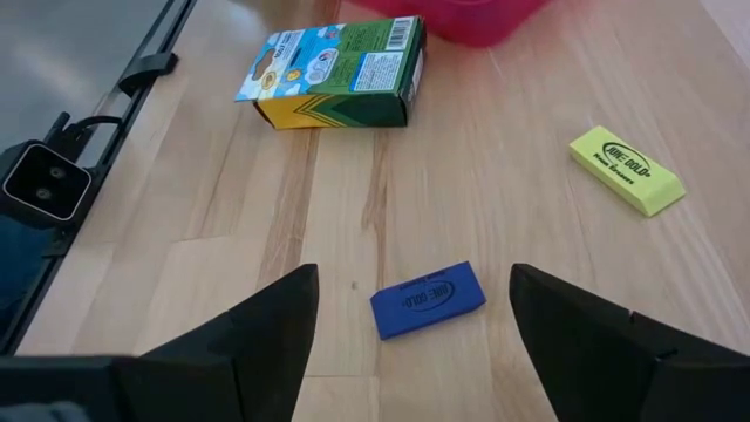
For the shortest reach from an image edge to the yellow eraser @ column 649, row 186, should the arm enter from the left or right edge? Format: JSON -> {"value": "right"}
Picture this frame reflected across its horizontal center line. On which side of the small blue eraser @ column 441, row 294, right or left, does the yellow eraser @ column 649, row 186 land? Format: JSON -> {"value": "right"}
